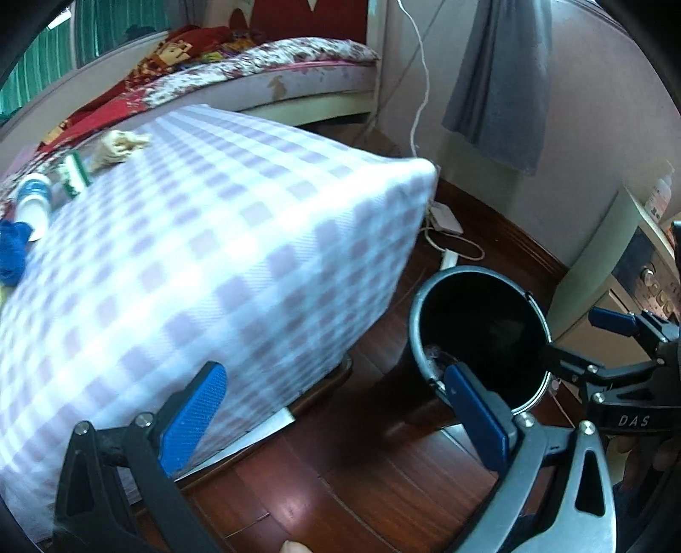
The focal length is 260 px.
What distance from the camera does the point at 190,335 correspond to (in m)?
0.109

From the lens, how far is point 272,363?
187mm

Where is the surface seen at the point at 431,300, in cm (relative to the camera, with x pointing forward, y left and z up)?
(37.9, -15.1, -1.5)

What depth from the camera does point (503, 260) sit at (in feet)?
2.375

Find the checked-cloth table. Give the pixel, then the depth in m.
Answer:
[213,255], 0.114 m

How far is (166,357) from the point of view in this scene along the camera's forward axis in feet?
0.338

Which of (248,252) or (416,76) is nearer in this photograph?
(248,252)

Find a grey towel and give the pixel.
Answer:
[498, 77]

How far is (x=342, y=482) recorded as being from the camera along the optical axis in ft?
1.253

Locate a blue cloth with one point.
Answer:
(13, 251)

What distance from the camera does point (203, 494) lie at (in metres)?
0.341

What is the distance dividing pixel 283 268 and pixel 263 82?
690mm

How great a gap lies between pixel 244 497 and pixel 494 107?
1.016 metres

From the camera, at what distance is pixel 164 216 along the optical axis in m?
0.133

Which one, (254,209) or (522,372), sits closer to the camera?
(254,209)

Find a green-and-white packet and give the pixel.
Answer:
(77, 175)

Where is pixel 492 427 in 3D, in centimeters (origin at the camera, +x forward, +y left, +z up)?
(6.6, -5.4, -4.6)

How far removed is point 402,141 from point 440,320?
79.4 cm

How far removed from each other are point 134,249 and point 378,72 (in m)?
1.042

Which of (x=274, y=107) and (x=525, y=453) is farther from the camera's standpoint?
(x=274, y=107)

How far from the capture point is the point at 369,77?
2.350 feet

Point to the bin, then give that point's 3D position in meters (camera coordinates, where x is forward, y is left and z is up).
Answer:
(415, 323), at (0.316, -0.105, -0.042)

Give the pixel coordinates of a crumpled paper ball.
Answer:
(119, 145)
